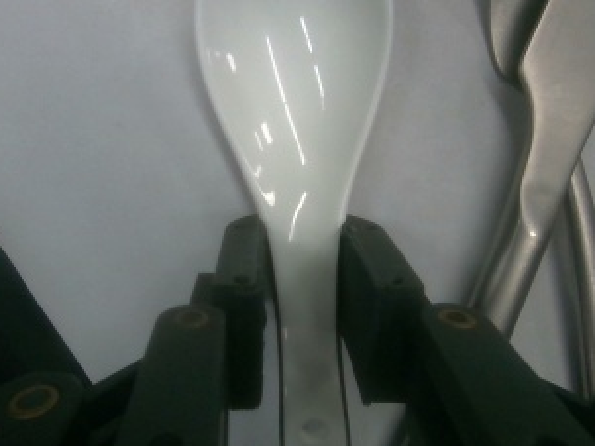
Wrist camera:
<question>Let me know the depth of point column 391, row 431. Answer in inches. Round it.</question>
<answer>Along the camera's viewing axis, point column 391, row 431 is 4 inches out.</answer>
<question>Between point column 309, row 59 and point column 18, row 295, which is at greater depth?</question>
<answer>As for point column 309, row 59 and point column 18, row 295, the farther away is point column 18, row 295.</answer>
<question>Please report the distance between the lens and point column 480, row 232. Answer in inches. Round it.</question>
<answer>In this image, the depth of point column 480, row 232 is roughly 4 inches.</answer>
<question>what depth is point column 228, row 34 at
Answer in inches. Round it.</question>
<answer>From where the picture was taken, point column 228, row 34 is about 3 inches away.</answer>
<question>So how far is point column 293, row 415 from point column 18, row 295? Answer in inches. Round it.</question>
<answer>The real-world distance between point column 293, row 415 and point column 18, row 295 is approximately 3 inches.</answer>
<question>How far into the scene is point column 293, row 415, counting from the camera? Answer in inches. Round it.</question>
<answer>The estimated depth of point column 293, row 415 from the camera is 4 inches.</answer>
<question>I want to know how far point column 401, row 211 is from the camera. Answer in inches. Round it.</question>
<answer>The range from the camera to point column 401, row 211 is 4 inches.</answer>
